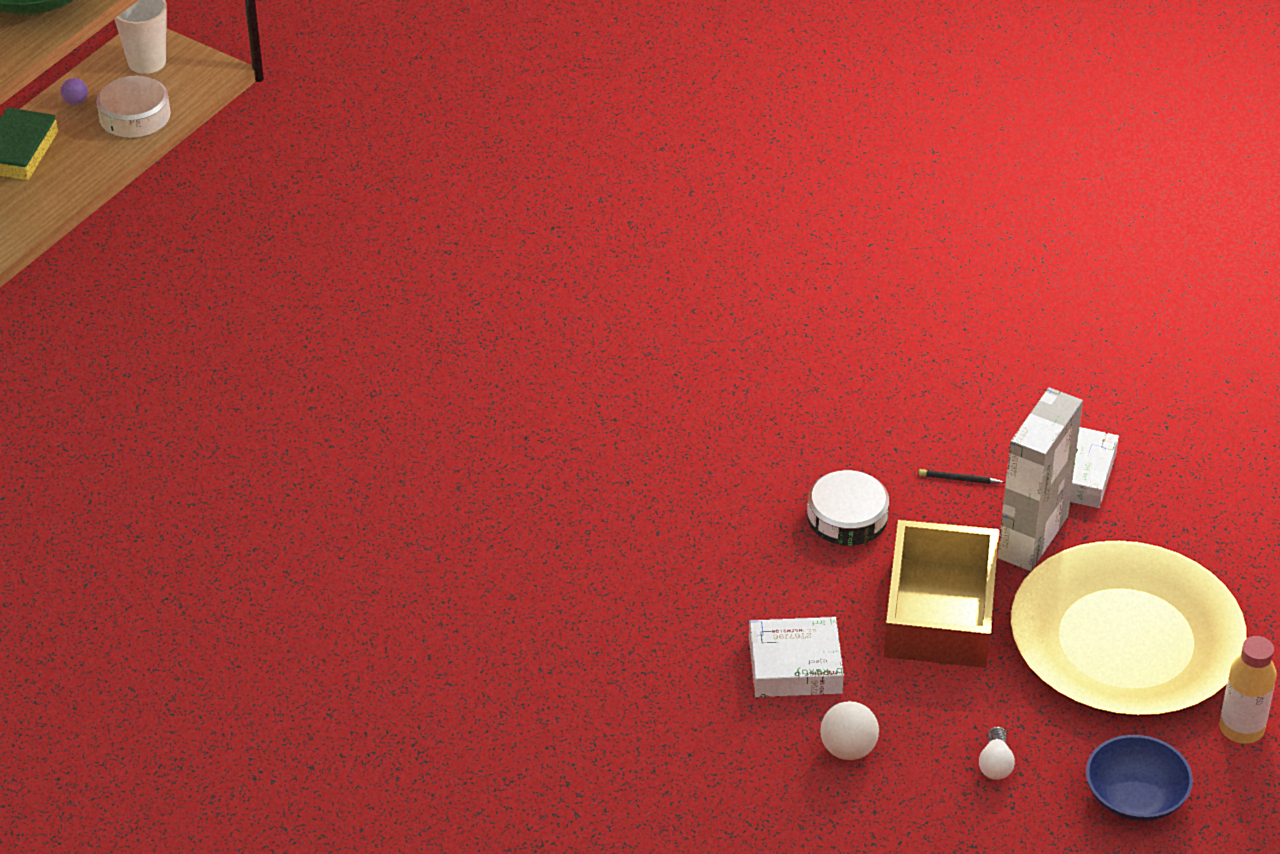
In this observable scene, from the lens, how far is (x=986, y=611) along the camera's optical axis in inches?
121.88

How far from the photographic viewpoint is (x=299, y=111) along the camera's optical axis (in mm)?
3764

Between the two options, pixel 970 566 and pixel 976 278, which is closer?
pixel 970 566

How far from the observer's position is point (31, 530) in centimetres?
325.4

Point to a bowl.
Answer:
[1139,777]

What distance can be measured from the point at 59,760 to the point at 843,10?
58.17 inches

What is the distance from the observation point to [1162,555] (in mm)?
3194

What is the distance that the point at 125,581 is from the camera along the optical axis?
3200mm

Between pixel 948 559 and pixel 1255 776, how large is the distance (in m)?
0.398

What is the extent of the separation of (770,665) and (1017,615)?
0.862 feet

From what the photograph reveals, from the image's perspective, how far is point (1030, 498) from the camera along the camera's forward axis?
3.138 m

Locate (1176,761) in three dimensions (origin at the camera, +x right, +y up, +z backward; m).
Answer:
(0.518, -0.323, -2.991)

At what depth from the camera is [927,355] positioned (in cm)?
344.5

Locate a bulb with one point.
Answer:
(996,756)

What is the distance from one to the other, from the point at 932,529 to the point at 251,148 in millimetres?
1032

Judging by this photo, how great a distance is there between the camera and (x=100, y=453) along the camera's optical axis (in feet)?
10.947

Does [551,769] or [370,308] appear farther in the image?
[370,308]

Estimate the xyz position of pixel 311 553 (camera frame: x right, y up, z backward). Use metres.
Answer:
(-0.343, -0.132, -3.228)

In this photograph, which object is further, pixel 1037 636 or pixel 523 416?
pixel 523 416
